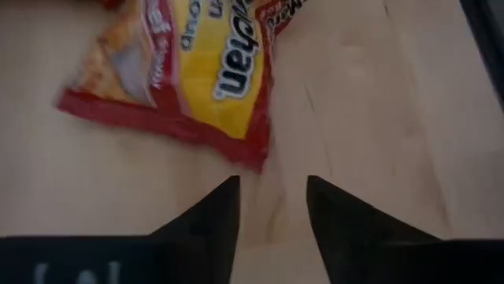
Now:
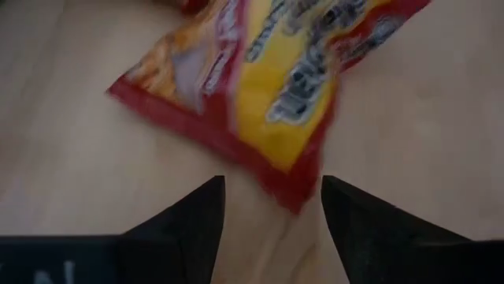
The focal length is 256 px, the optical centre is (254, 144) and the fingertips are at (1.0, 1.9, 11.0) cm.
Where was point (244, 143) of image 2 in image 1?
[200, 124]
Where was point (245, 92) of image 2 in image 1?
[188, 79]
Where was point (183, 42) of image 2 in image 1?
[116, 41]
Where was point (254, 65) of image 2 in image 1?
[191, 52]
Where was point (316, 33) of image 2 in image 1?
[242, 6]
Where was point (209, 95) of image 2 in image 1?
[159, 88]
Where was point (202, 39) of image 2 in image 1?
[134, 36]
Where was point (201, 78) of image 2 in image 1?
[145, 73]
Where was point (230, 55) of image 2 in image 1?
[166, 46]
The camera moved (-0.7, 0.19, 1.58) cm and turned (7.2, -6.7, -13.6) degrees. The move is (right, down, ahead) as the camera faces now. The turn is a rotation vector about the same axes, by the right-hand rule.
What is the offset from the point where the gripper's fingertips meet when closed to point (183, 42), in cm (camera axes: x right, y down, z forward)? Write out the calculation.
Same point in image 1: (116, 41)
Lens distortion: small, but the parallax is too slight for a reliable depth
Depth ≈ 11.8 cm
Right of the camera = (x - centre x) × depth / focal length = (183 - 254) × 11.8 / 256 = -3.3 cm
Down from the camera = (y - centre y) × depth / focal length = (42 - 144) × 11.8 / 256 = -4.7 cm
Offset = (right, down, depth) - fingertips = (-3.3, -4.7, 11.8) - (1.0, 1.9, 11.0) = (-4.3, -6.6, 0.8) cm
Between the fingers? no
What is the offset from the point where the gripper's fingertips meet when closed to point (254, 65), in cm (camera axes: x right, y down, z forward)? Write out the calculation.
Same point in image 1: (191, 52)
Lens distortion: small
Without the rotation = (191, 52) rotated by (-7.2, 6.7, 13.6) degrees = (242, 80)
Parallax in y = 80 - 65 = 15 px
Pixels from centre = 80 - 144 = -64 px
Depth = (focal length × move down - pixels from centre × move ahead) / parallax = (256 × 0.19 - (-64) × 1.58) / 15 = (48.64 - (-101.12)) / 15 = 149.76 / 15 = 10.0 cm
Right of the camera = (x - centre x) × depth / focal length = (254 - 254) × 10.0 / 256 = 0.0 cm
Down from the camera = (y - centre y) × depth / focal length = (65 - 144) × 10.0 / 256 = -3.1 cm
Offset = (right, down, depth) - fingertips = (0.0, -3.1, 10.0) - (1.0, 1.9, 11.0) = (-1.0, -5.0, -1.0) cm
Between the fingers? no
